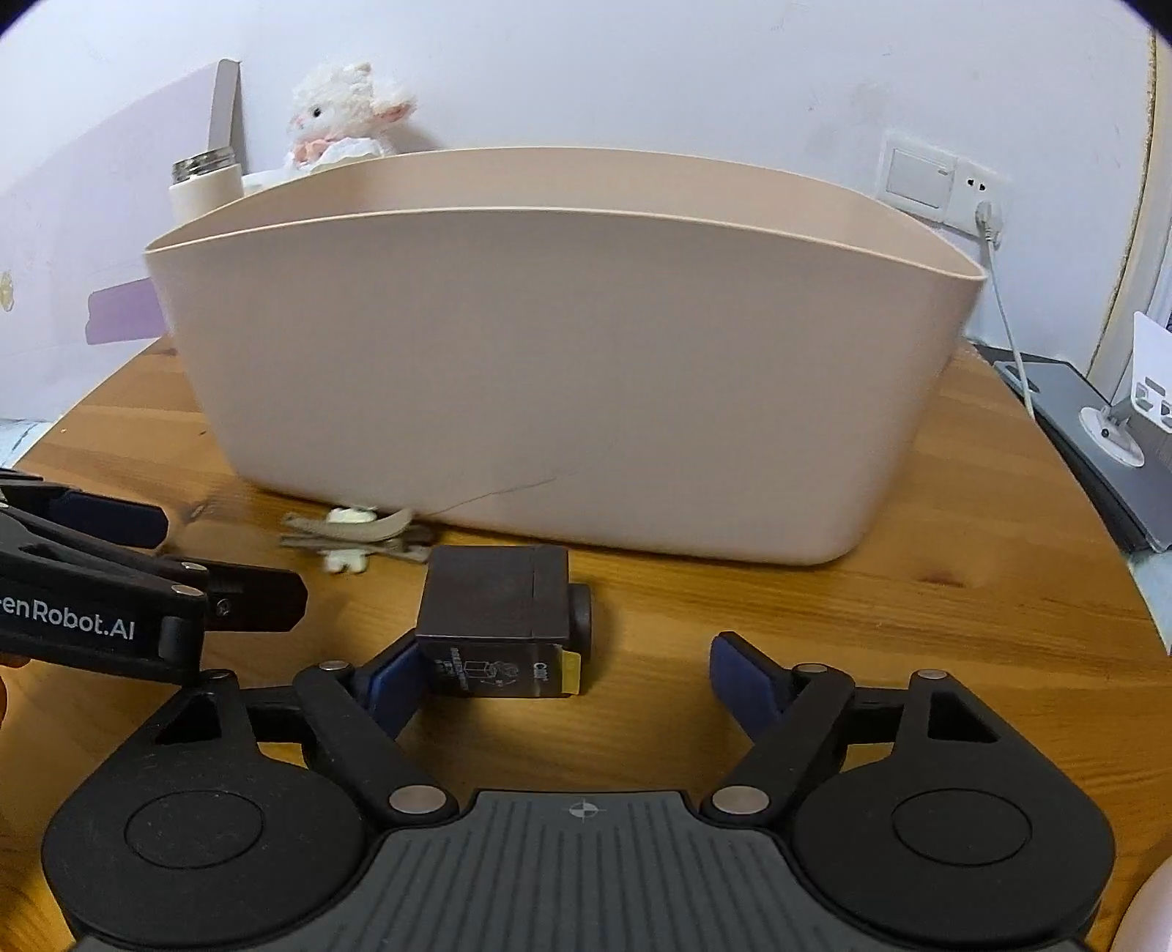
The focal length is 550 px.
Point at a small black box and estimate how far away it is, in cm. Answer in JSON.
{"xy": [502, 626], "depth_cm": 12.1}
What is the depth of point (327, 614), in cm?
17.1
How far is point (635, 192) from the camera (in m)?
0.271
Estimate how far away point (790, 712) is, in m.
0.079
